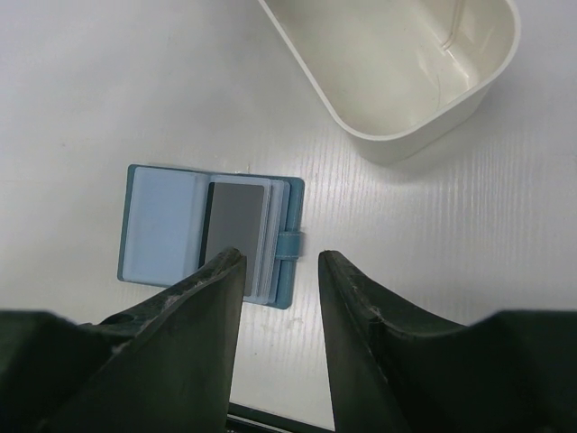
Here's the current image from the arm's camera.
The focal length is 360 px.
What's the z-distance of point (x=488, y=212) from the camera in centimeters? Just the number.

23.9

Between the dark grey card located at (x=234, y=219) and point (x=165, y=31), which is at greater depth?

point (x=165, y=31)

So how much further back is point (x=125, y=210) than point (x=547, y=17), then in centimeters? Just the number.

6.4

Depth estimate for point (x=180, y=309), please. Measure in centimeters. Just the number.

8.0

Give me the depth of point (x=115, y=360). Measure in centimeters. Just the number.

4.6

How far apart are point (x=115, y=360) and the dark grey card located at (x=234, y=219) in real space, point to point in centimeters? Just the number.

23.6

